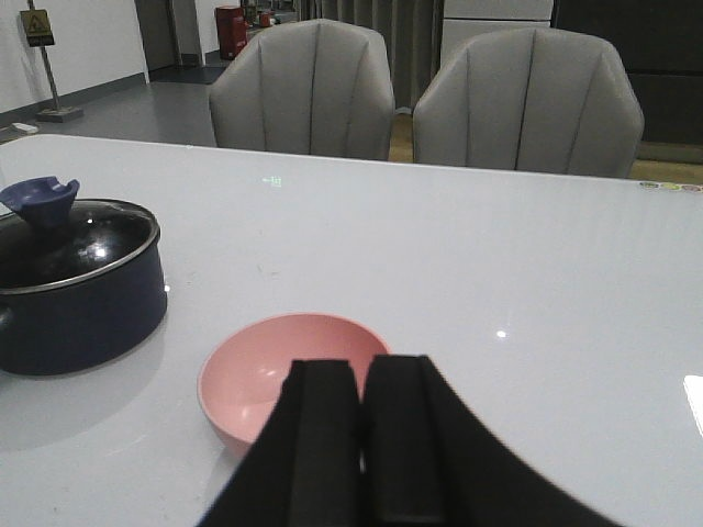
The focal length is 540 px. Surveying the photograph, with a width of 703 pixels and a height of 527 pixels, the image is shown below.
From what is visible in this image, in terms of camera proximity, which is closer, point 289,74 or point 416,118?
point 416,118

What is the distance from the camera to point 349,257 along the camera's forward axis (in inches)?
24.75

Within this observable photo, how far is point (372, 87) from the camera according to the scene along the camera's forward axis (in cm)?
126.6

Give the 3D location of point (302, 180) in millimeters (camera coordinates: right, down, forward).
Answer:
(-72, -109, 846)

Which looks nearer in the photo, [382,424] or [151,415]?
[382,424]

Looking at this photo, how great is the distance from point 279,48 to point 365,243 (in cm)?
89.0

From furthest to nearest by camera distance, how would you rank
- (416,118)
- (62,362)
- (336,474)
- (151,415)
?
(416,118) → (62,362) → (151,415) → (336,474)

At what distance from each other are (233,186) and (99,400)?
458 millimetres

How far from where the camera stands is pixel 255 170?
0.889m

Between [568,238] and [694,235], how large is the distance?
0.152 m

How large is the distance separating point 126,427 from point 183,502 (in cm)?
8.7

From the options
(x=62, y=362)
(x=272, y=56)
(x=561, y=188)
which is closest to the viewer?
(x=62, y=362)

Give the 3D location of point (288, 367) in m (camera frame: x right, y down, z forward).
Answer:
(-0.047, 0.092, 0.426)

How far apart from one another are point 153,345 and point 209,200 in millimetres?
335

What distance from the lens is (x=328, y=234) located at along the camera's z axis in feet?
2.234

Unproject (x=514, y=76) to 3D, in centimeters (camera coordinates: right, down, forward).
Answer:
(37.2, -39.1, 122.1)

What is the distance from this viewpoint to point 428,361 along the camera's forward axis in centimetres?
11.5

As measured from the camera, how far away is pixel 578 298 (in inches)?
21.55

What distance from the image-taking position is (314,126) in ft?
4.642

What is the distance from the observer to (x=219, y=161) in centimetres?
93.0

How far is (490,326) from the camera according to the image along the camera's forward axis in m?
0.507

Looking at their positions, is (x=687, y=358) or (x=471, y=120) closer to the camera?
(x=687, y=358)

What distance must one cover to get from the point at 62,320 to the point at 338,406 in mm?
394
